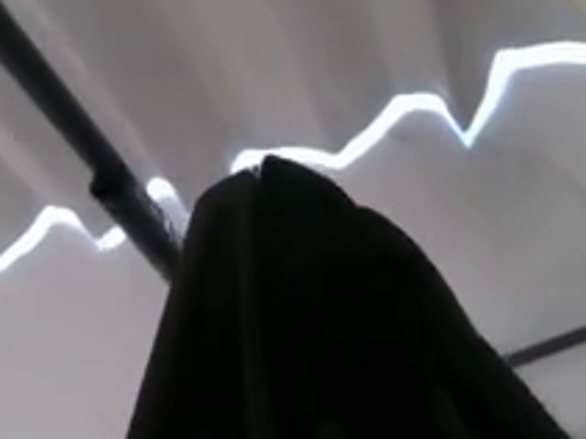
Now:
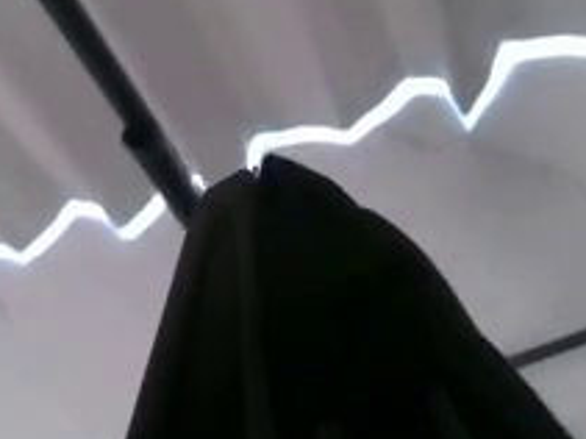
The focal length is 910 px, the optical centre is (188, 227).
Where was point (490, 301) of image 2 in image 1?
[486, 303]
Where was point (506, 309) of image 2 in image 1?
[501, 310]
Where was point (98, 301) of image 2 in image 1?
[77, 296]
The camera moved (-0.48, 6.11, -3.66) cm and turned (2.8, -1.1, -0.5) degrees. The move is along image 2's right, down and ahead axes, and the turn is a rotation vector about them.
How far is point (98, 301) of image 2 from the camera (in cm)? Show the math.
Same point in image 1: (77, 296)
Lens distortion: small
Corrected for the turn = (77, 296) rotated by (-2.8, 1.1, 0.5) degrees = (93, 340)
Parallax in y = 340 − 301 = 39 px
Pixels from centre = 340 − 227 = 113 px
Depth = (focal length × move down − pixels from centre × move ahead) ÷ parallax = (910 × 6.11 − 113 × (-3.66)) ÷ 39 = (5560.1 − (-413.58)) ÷ 39 = 5973.68 ÷ 39 = 153.2 cm
